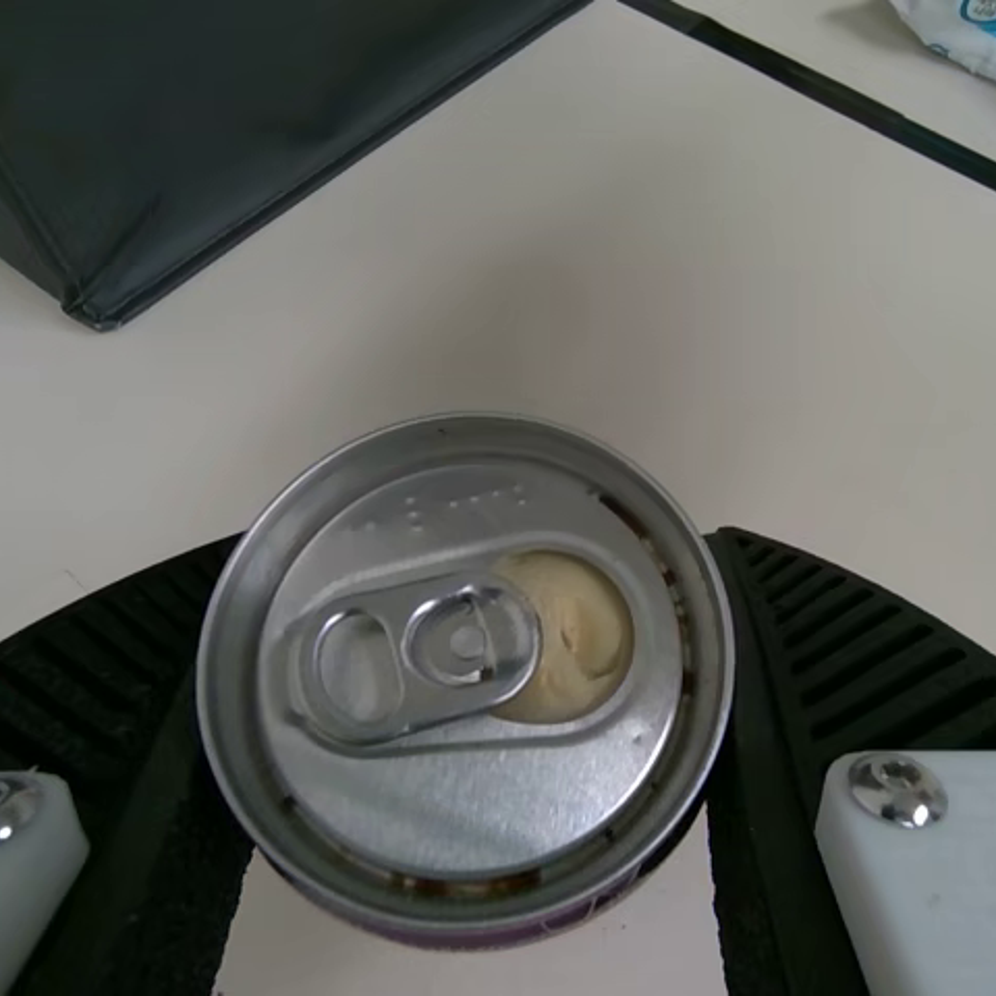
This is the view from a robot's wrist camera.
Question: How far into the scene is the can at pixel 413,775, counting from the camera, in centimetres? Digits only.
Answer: 8.4

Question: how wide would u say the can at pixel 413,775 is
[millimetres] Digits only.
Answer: 57

